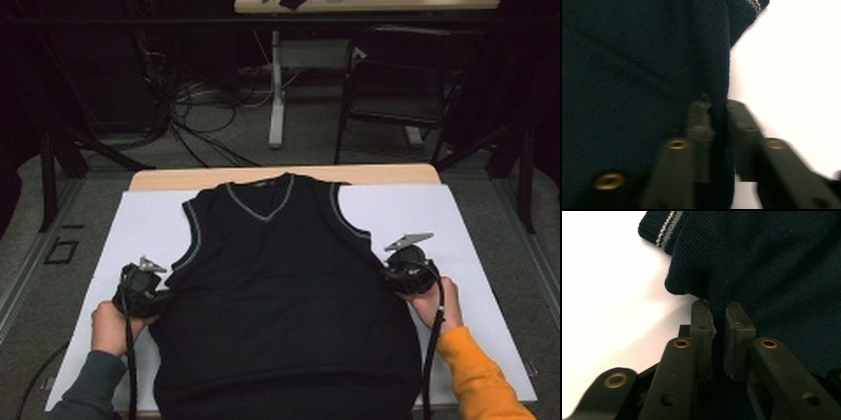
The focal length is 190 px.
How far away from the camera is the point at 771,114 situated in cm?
13.7

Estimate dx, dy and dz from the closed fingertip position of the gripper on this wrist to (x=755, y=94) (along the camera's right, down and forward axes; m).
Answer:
(0.032, -0.014, 0.029)

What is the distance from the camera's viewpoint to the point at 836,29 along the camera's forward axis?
16.5 cm

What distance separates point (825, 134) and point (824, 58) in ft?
0.210

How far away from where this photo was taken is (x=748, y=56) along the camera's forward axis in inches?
5.92

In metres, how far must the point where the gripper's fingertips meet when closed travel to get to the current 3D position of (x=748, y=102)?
0.039

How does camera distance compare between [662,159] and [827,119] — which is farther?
[827,119]

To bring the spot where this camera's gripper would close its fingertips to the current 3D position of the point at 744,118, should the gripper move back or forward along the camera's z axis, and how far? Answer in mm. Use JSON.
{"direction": "back", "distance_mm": 27}

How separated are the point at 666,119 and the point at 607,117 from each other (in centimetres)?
3.8

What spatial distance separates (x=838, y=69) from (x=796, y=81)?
0.127 feet

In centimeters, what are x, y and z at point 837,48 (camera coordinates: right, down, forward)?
(11.4, -4.7, 15.9)

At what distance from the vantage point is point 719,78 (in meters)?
0.112

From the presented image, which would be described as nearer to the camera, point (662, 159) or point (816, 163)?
point (662, 159)

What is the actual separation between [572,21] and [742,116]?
0.138 m

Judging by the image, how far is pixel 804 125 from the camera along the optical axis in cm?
13.6

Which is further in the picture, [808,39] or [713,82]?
[808,39]

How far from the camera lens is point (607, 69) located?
12.8 cm

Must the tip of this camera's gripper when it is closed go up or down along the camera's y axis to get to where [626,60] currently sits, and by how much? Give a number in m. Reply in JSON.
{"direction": "up", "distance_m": 0.037}

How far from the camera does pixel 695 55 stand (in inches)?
5.09

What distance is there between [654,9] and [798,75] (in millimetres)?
122

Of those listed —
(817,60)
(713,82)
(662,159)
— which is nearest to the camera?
(662,159)

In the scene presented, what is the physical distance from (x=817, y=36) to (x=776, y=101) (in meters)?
0.073

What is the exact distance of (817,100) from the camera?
0.143 m

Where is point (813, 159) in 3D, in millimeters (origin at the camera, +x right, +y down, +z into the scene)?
(77, 37, 130)

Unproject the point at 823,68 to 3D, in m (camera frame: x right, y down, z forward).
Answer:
(0.097, -0.029, 0.152)

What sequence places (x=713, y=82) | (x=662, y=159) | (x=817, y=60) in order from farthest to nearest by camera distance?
(x=817, y=60) > (x=713, y=82) > (x=662, y=159)

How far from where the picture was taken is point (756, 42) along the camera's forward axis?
15.4cm
